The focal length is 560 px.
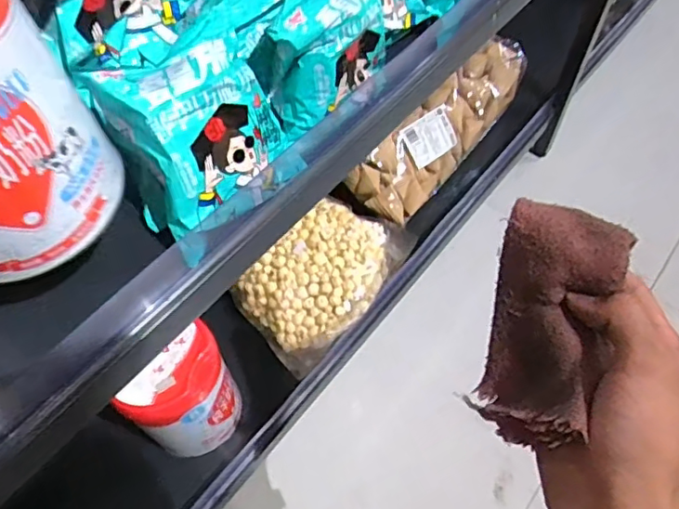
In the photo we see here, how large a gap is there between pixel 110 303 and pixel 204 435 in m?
0.367

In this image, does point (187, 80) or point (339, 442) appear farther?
point (339, 442)

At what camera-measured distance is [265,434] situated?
2.499ft

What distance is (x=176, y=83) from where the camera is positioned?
354 mm

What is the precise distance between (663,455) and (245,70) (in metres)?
0.335

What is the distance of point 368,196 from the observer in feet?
2.990

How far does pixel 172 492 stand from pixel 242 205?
506 millimetres

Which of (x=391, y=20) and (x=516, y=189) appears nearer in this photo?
(x=391, y=20)

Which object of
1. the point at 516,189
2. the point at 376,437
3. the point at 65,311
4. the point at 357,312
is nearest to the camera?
the point at 65,311

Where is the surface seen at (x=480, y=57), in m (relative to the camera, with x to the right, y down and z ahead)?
(0.254, -0.355, 1.000)

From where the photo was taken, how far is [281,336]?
79.5 cm

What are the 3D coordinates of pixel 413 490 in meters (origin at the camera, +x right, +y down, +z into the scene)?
(0.112, 0.355, 0.835)

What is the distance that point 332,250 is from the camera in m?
0.795

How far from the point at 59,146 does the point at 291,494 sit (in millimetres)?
706

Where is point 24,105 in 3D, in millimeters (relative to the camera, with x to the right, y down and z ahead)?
(-153, -72, 270)

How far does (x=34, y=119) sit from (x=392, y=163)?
0.672m

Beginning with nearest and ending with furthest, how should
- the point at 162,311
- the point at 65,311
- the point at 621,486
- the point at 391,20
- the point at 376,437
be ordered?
the point at 621,486 → the point at 162,311 → the point at 65,311 → the point at 391,20 → the point at 376,437

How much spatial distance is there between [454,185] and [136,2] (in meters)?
0.722

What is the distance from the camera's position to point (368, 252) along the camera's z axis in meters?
0.811

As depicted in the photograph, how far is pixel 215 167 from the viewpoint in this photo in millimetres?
383

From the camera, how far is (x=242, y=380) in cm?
82.5

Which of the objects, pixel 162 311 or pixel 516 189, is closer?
pixel 162 311

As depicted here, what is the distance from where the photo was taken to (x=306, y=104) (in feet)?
1.415
